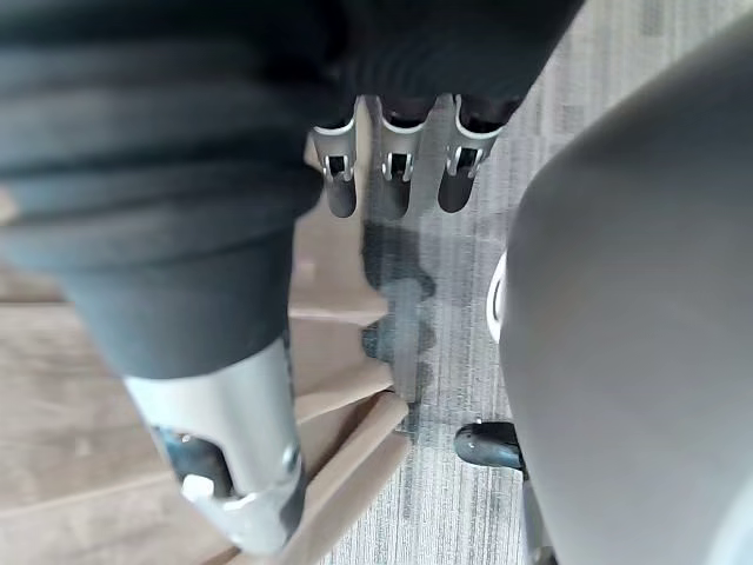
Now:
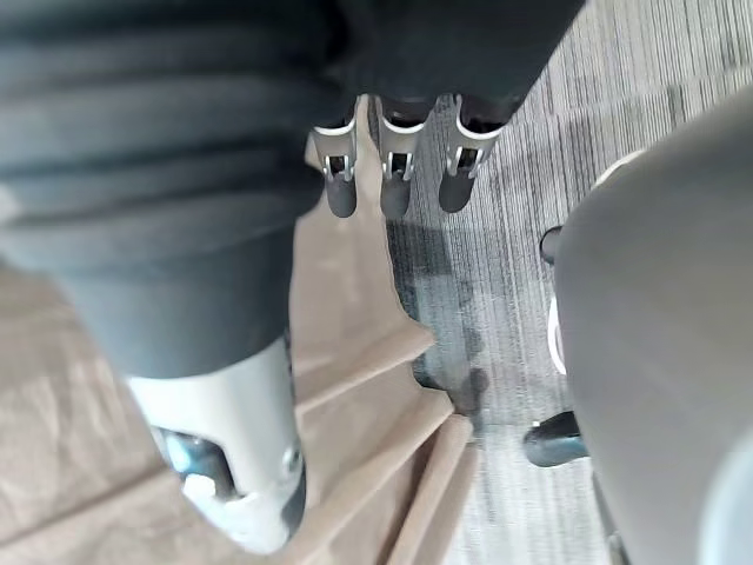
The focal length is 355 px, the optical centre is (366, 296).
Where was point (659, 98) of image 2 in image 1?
hidden
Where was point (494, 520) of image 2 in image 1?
[409, 516]
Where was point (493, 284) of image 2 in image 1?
[456, 284]
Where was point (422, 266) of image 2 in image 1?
[393, 253]
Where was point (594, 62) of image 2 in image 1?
[583, 95]
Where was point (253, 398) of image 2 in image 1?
on the gripper
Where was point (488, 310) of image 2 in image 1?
[447, 308]
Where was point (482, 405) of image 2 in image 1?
[423, 400]
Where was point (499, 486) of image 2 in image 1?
[422, 483]
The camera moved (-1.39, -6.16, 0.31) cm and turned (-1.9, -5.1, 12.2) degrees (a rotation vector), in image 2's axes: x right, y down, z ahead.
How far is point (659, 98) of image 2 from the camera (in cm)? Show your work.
In image 1: hidden, so can't triangulate
Depth ~ 51.2 cm
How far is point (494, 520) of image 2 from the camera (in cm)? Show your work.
In image 1: (409, 516)
Lens distortion: small
With the camera's turn undone = (409, 516) rotated by (1.9, 5.1, -12.2) degrees = (485, 487)
Shift in y = 487 - 520 = -33 px
Pixels from centre = 487 - 296 = 191 px
Depth = (focal length * move down - pixels from centre * move ahead) / shift = (355 * (-6.16) - 191 * 0.31) / (-33) = (-2186.8 - 59.21) / (-33) = -2246.01 / (-33) = 68.1 cm
